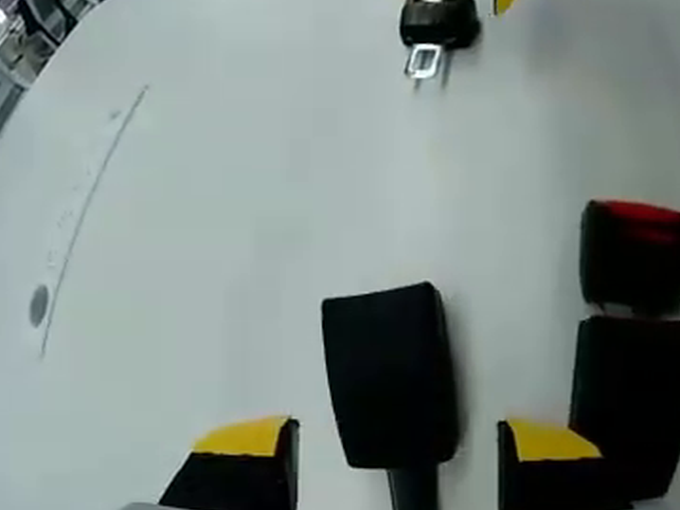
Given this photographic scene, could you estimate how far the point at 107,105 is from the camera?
0.393 metres

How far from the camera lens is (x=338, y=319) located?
0.163m

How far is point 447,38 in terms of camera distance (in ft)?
0.751

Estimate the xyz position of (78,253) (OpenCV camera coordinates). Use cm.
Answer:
(-23.4, 0.2, 30.2)

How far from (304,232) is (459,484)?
15.2 cm

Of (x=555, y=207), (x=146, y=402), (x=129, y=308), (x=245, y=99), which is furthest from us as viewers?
(x=245, y=99)

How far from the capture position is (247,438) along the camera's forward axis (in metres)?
0.091

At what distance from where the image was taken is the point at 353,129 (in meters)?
0.241

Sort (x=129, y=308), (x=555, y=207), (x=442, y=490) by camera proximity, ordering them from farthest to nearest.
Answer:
1. (x=129, y=308)
2. (x=555, y=207)
3. (x=442, y=490)

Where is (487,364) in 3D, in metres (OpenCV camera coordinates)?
(0.064, 0.050, 0.165)

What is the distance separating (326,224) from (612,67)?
0.690 feet

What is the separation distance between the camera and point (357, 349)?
6.15 inches

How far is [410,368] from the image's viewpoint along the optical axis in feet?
0.485

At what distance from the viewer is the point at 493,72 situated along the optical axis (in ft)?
0.730

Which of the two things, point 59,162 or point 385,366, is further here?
point 59,162

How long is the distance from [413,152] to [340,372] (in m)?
0.129

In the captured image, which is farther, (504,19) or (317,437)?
(504,19)

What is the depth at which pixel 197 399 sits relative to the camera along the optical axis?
0.686 ft

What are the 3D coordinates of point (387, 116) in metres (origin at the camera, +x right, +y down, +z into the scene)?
(0.028, -0.085, 0.236)

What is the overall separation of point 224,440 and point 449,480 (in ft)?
0.364

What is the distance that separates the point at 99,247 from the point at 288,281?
0.191 meters

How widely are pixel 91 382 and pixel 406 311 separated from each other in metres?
0.240

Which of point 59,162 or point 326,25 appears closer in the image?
point 326,25
